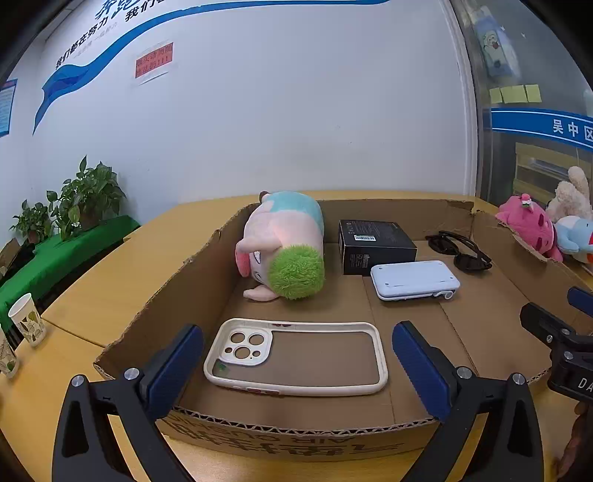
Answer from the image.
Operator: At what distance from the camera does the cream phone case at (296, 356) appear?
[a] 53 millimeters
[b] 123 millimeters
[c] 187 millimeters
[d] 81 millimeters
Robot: c
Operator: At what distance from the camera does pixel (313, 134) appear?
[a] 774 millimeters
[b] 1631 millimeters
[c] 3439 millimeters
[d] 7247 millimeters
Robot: a
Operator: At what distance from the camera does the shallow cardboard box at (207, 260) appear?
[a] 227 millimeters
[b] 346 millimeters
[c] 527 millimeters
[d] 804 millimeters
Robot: a
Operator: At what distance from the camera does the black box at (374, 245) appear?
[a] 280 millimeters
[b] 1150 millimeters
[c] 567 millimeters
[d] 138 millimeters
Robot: a
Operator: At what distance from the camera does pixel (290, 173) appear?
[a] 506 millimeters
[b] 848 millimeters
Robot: b
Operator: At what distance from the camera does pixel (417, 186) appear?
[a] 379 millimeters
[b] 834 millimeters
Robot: b
